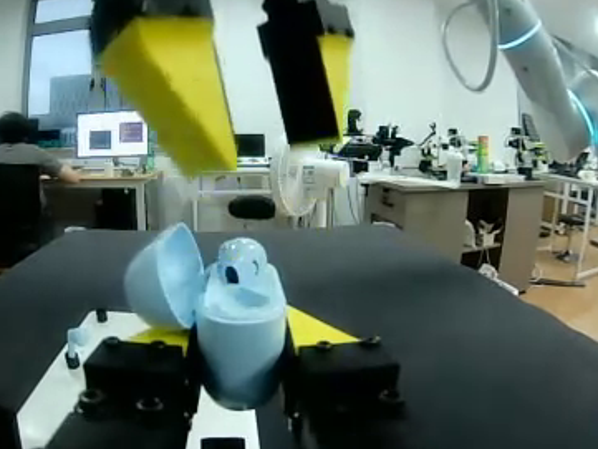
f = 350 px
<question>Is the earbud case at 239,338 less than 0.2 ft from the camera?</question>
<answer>no</answer>
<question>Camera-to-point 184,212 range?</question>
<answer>8 ft.</answer>
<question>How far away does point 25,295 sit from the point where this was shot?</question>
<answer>Somewhere near 1 ft.</answer>
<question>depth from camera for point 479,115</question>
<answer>Its depth is about 10 ft.</answer>
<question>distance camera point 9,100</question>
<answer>Roughly 7 ft from the viewpoint.</answer>
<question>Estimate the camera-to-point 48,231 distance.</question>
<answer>It's about 5 ft away.</answer>
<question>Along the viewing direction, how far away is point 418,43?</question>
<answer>Roughly 9 ft.</answer>
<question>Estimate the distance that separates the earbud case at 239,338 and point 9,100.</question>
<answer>Around 11 ft.</answer>
